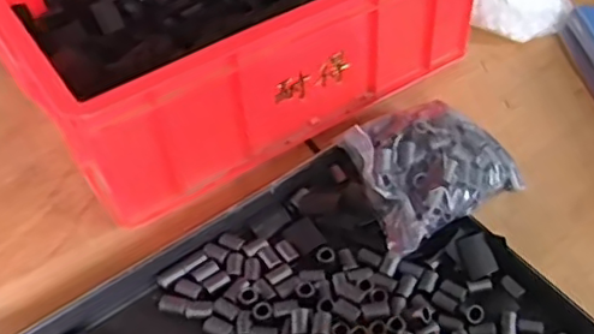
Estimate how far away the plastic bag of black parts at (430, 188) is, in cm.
60.5
